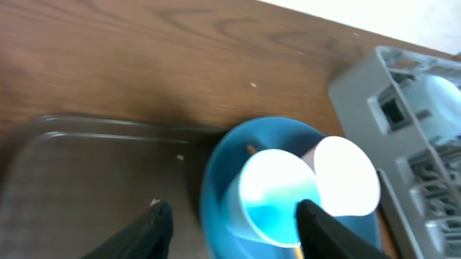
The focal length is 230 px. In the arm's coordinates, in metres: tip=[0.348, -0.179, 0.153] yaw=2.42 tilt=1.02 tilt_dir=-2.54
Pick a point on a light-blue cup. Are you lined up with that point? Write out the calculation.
Light-blue cup: pixel (272, 183)
Where the gripper would land if it went straight down: (168, 239)
Error right in the image ~ 0.084 m
Error up in the image ~ 0.050 m
Image right, in the arm's axes = (cos(yaw), sin(yaw)) = (cos(2.42), sin(2.42)) = (-0.751, 0.661)
Image up, in the arm's axes = (-sin(yaw), cos(yaw)) = (-0.661, -0.751)
Move = error right * image right + error up * image up = 0.084 * (-0.751, 0.661) + 0.050 * (-0.661, -0.751) = (-0.096, 0.018) m
New position = tip + move = (0.348, -0.179) + (-0.096, 0.018) = (0.252, -0.161) m
Distance to move = sqrt((-0.096)**2 + 0.018**2) = 0.098 m
Lined up (within 0.02 m)? 0.098 >= 0.02, so no
